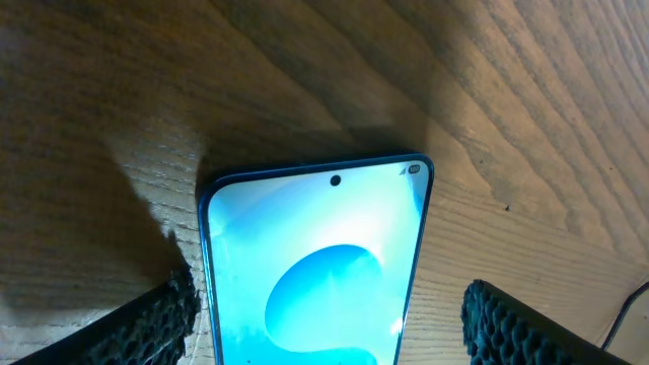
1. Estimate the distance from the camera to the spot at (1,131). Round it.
6 cm
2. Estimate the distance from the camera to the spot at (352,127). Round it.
10 cm
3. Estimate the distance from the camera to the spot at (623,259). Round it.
27 cm
